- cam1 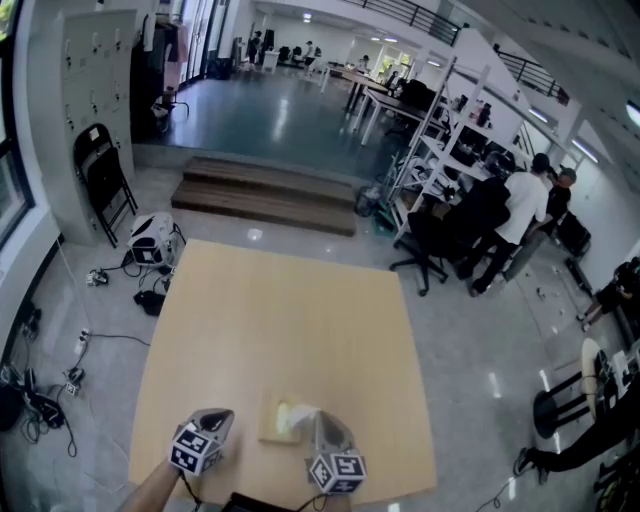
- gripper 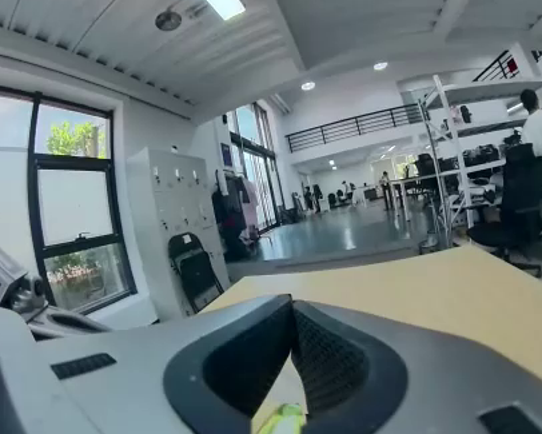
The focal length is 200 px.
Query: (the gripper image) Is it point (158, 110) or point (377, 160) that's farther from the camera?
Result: Point (377, 160).
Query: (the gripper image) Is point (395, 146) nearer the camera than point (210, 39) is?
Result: No.
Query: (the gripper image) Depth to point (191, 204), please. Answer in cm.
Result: ~213 centimetres.
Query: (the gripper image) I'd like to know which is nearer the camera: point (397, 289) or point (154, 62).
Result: Point (397, 289).
